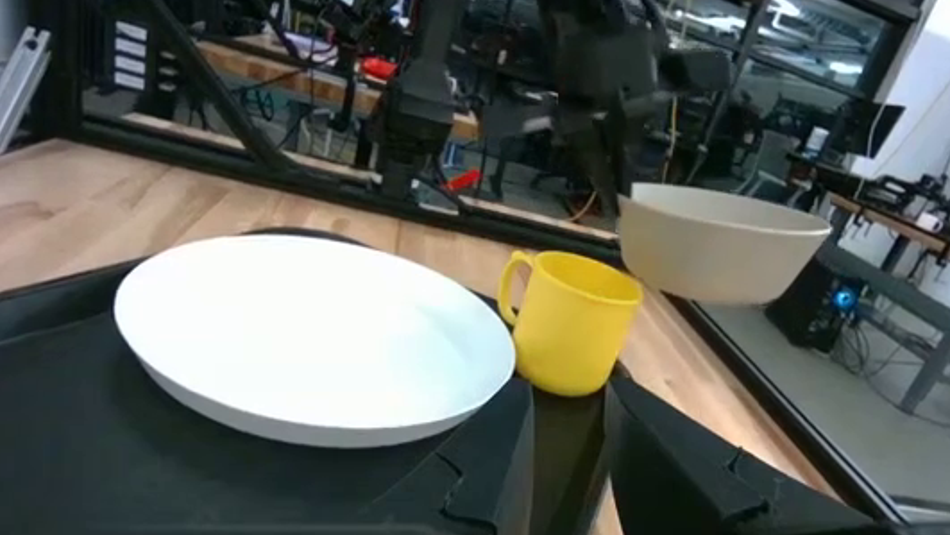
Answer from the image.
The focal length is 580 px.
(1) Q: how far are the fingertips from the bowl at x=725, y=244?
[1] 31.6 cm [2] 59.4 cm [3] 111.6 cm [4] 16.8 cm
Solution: 1
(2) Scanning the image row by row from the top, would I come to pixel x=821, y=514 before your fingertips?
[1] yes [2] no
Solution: 2
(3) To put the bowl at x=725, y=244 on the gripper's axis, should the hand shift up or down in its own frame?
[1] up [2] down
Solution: 2
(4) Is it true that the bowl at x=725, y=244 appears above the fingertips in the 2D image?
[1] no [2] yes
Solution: 2
